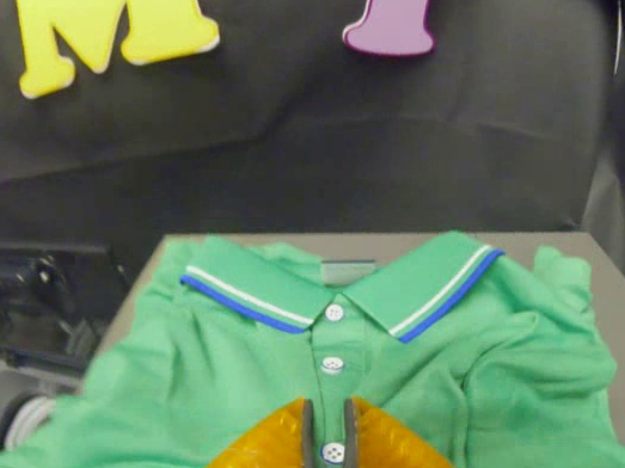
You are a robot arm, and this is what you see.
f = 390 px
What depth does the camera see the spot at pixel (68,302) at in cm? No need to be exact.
Looks like 37 cm.

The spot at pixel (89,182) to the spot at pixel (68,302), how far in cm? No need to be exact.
I get 35 cm.

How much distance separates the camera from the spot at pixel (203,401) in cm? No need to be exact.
Looks like 16 cm.

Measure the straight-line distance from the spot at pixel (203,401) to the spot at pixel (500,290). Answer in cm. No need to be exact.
Looks like 16 cm.

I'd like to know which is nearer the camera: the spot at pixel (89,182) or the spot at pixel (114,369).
The spot at pixel (114,369), I think.

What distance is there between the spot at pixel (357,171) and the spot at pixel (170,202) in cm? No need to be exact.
approx 34 cm

